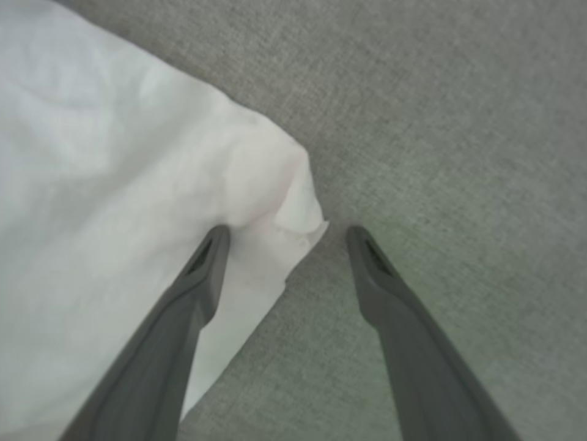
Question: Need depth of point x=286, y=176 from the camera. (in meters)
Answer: 0.092

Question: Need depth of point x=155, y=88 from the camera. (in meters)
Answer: 0.083

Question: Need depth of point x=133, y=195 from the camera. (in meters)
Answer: 0.088

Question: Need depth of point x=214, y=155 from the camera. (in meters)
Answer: 0.089

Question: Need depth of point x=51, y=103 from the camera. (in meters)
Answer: 0.080

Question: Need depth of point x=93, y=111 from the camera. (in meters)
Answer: 0.081

